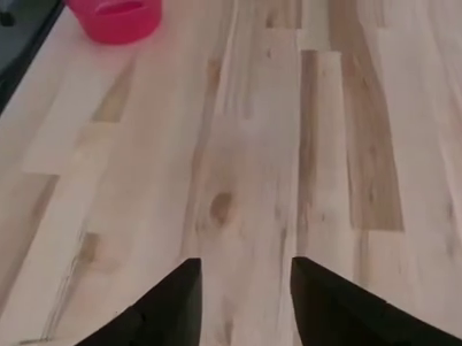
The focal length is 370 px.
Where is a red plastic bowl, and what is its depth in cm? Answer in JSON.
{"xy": [118, 22], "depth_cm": 43.1}
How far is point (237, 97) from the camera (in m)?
0.400
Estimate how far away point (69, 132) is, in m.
0.383
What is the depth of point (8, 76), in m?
0.429
